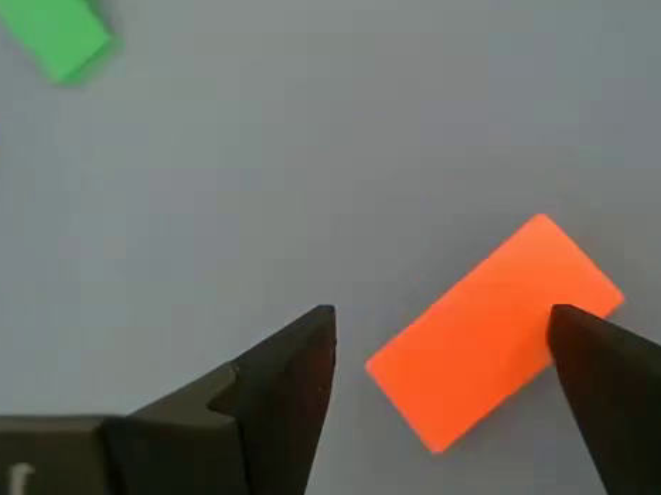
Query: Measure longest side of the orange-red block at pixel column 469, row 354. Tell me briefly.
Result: Tip to tip, the orange-red block at pixel column 469, row 354 measures about 0.058 meters.
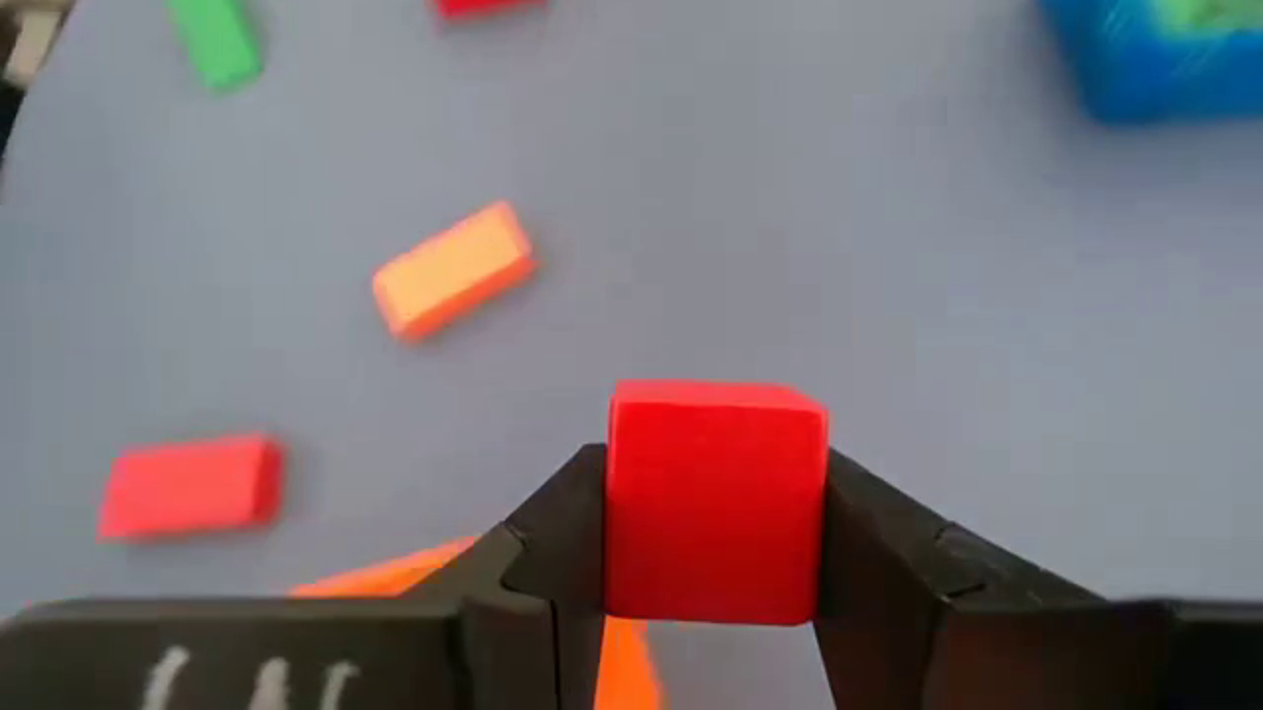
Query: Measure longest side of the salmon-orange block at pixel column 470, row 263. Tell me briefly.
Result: Tip to tip, the salmon-orange block at pixel column 470, row 263 measures about 0.063 meters.
